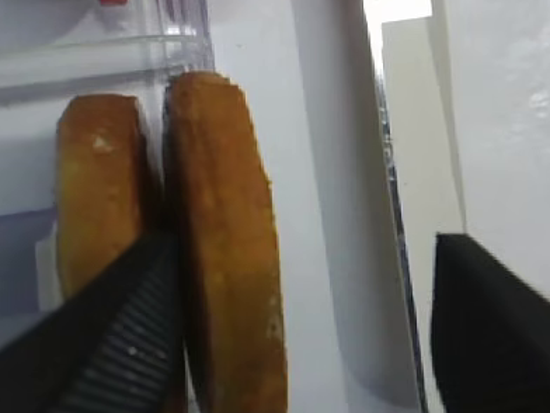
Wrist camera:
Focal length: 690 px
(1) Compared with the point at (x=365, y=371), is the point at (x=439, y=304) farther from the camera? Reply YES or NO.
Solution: NO.
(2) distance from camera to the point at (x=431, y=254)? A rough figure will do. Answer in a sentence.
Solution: I'd say 26 centimeters.
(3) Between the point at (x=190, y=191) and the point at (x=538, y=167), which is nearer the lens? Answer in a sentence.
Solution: I'd say the point at (x=190, y=191).
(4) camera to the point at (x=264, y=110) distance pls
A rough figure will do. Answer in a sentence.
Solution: The depth is 25 centimeters.
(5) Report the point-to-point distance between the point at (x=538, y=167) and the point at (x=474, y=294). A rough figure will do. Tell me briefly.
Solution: Estimated: 18 centimeters.
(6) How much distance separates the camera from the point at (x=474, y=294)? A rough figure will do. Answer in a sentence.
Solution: I'd say 10 centimeters.
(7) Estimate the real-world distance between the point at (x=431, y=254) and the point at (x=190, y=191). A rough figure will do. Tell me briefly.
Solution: Somewhere around 13 centimeters.
